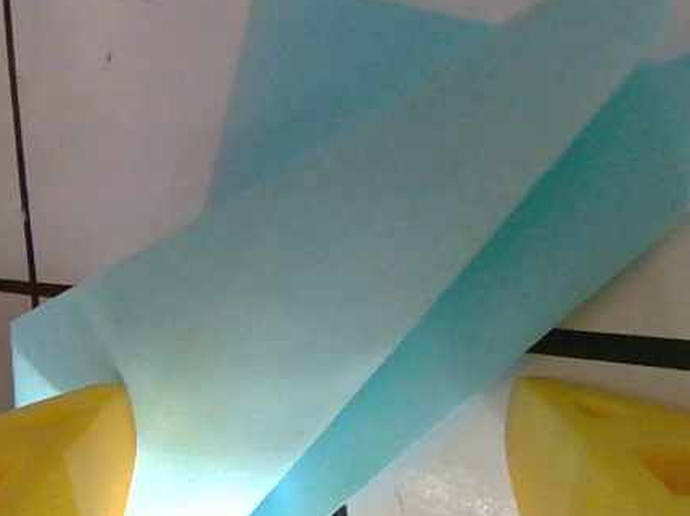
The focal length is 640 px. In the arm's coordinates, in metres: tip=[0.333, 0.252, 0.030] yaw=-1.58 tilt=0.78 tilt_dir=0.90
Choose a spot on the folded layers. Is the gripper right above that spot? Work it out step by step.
Folded layers: pixel (433, 254)
Going straight down, the gripper lands at: (343, 401)
Offset right in the picture ≈ 0.015 m
Offset up in the picture ≈ 0.023 m
Picture right, in the arm's axes = (cos(yaw), sin(yaw)) = (cos(-1.58), sin(-1.58)) = (-0.009, -1.000)
Picture up, in the arm's axes = (-sin(yaw), cos(yaw)) = (1.000, -0.009)
Move = offset right × picture right + offset up × picture up = 0.015 × (-0.009, -1.000) + 0.023 × (1.000, -0.009) = (0.023, -0.015) m
Goal = tip + move = (0.333, 0.252) + (0.023, -0.015) = (0.356, 0.237) m
Length of the move = √(0.023² + (-0.015)²) = 0.027 m
Lined up (within 0.02 m)? 0.027 ≥ 0.02, so no
